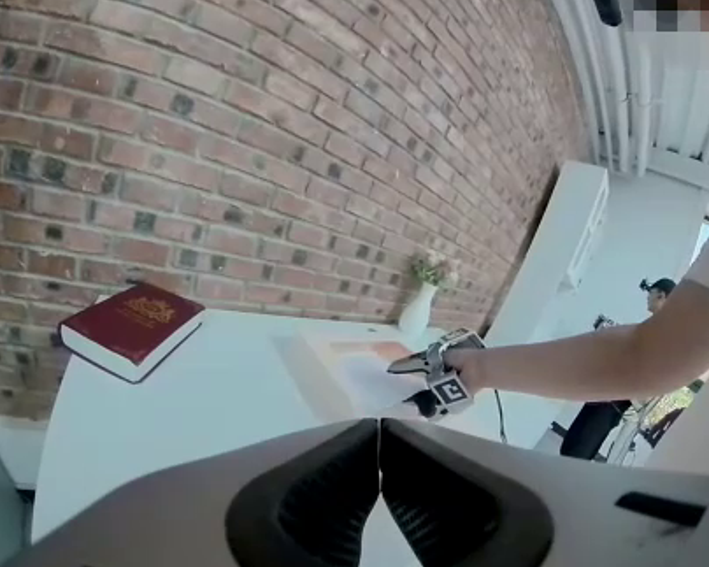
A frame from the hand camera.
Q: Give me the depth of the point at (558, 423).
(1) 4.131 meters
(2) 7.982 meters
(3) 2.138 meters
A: 3
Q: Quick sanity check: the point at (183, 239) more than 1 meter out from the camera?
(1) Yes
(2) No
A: 2
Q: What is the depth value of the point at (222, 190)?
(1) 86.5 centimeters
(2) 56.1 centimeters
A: 2
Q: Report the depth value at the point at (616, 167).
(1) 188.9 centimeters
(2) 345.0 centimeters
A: 1
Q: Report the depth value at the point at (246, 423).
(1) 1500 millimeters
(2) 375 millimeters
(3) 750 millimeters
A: 2
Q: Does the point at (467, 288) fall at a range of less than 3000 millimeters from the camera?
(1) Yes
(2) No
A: 1
